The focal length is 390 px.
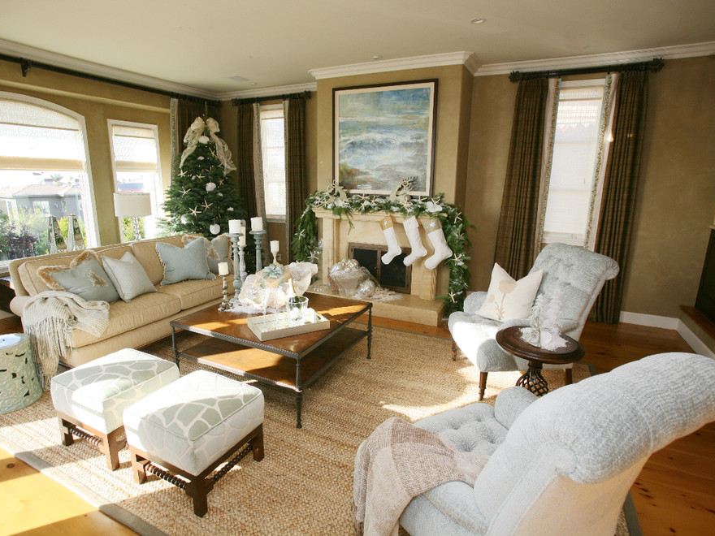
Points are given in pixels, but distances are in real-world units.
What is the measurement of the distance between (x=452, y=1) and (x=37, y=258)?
373cm

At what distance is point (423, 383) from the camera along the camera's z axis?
2.98 m

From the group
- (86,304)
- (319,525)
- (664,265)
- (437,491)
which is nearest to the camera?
(437,491)

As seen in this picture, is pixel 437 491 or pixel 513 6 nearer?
pixel 437 491

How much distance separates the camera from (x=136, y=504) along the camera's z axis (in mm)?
1822

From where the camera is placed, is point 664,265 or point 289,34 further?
point 664,265

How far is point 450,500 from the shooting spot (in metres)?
1.20

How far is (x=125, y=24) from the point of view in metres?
3.21

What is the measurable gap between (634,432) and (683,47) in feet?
15.0

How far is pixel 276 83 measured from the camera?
209 inches

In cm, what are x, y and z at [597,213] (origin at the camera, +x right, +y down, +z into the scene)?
(259, -58, 433)

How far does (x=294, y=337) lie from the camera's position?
8.45 feet

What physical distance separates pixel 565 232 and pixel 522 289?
81.6 inches

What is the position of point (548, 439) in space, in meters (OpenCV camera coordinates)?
(0.42, 0.38, 0.87)

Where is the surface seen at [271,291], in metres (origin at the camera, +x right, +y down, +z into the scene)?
(-0.66, 0.18, 2.95)

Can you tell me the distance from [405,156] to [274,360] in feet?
9.49

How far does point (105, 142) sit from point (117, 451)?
435 cm

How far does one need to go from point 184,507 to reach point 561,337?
2.21 meters

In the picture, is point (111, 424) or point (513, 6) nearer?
point (111, 424)

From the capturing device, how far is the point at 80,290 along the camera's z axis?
2.95 metres

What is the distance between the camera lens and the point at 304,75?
4909mm

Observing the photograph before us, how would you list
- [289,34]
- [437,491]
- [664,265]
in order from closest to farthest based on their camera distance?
[437,491] → [289,34] → [664,265]

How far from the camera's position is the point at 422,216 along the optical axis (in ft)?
13.9
